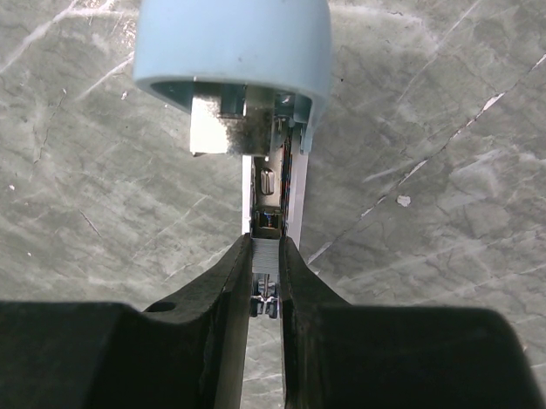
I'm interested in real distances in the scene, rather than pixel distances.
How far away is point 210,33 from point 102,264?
0.178 m

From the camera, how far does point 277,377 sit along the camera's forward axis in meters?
0.233

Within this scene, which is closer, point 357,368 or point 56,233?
point 357,368

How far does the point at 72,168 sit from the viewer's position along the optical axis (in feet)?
0.590

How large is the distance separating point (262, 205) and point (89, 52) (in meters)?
0.104

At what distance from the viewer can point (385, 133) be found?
15.5 centimetres

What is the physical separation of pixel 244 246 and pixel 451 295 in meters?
0.131

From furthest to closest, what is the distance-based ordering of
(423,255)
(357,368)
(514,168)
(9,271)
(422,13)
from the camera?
(9,271) > (423,255) > (514,168) > (422,13) > (357,368)

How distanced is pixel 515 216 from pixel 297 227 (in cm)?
10.7

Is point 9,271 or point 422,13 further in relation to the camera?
point 9,271

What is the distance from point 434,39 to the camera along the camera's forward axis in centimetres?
13.6

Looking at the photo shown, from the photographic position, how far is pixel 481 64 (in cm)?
13.9

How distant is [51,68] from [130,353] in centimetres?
16.9

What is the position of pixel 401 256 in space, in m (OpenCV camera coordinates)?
(0.068, 0.028, 0.182)

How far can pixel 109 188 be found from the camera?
18.3cm

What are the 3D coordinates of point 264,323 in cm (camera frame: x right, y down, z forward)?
(-0.5, 7.3, 21.3)

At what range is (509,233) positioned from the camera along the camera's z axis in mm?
170

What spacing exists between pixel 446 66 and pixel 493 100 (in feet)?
0.085

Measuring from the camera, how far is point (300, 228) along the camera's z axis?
18.0 cm

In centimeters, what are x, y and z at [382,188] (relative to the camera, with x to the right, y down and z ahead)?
(5.3, -0.8, 16.7)

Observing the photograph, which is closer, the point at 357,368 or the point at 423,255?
the point at 357,368

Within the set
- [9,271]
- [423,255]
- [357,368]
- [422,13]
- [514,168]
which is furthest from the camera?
[9,271]

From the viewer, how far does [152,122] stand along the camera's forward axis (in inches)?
6.47
